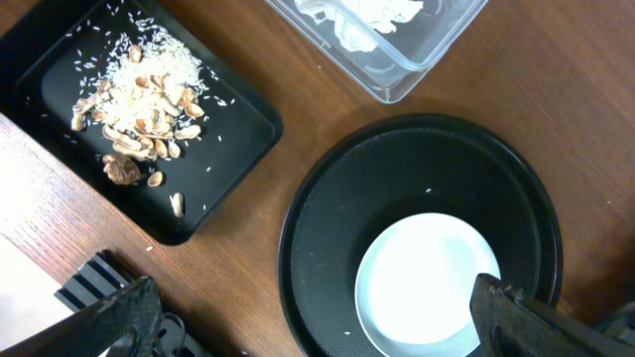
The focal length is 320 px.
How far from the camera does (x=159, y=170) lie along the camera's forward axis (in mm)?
367

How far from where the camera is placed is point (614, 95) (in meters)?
0.454

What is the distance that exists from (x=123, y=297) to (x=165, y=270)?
0.325 metres

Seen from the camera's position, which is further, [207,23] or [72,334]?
[207,23]

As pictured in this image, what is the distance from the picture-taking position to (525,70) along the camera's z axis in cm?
43.5

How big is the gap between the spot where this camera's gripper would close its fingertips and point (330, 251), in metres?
0.302

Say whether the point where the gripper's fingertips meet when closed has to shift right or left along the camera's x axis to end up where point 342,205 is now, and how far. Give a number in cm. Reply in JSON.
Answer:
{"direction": "right", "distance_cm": 3.1}

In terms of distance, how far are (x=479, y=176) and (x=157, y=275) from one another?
414mm

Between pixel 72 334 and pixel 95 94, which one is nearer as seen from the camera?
pixel 72 334

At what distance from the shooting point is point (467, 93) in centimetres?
42.3

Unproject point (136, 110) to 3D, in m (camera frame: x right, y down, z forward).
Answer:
(-0.207, -0.078, 0.364)

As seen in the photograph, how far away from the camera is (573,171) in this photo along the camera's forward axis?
1.450 feet

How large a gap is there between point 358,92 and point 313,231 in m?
0.181

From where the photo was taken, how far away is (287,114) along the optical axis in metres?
0.390

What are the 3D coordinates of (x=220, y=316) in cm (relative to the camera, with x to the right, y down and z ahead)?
(-11.4, 16.1, 37.5)

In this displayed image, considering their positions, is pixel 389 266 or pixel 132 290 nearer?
pixel 132 290

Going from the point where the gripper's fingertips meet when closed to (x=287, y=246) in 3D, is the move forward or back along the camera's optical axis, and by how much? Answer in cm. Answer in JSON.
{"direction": "forward", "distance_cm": 28.3}

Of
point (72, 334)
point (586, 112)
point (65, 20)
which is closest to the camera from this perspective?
point (72, 334)

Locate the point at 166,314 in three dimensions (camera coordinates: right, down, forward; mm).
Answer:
(-163, 145, 342)

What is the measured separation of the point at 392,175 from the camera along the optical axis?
40.3 centimetres

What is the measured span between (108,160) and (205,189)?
0.350 ft

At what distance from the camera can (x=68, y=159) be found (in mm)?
342

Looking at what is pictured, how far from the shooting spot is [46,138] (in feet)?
1.133

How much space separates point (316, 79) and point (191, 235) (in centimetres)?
23.0

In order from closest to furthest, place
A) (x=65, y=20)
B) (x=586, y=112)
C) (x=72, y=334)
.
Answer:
(x=72, y=334), (x=65, y=20), (x=586, y=112)

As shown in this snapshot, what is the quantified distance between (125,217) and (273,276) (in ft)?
0.594

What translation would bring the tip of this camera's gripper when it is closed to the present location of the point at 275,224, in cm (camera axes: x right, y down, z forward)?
(-5.0, 2.0, 29.0)
